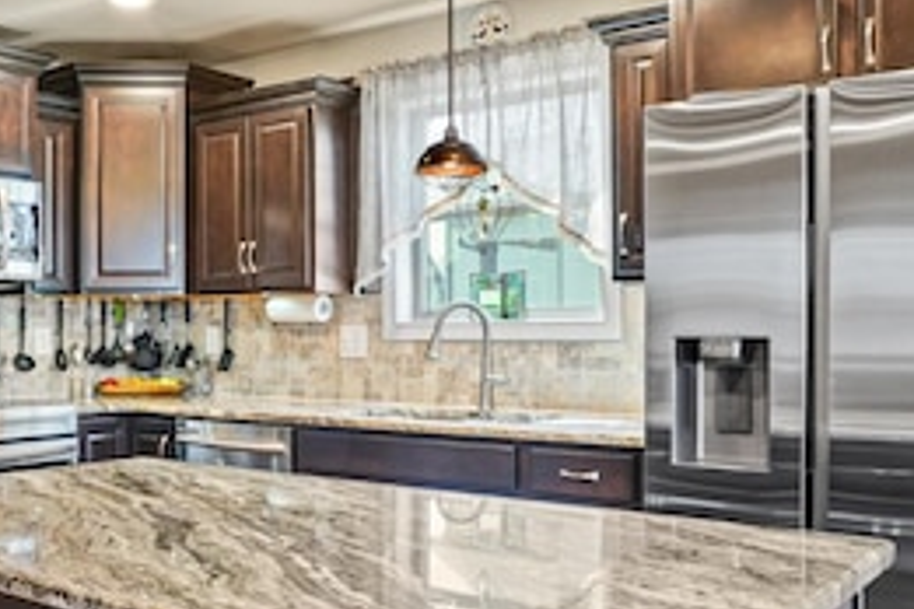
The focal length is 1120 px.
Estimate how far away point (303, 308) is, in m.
4.809
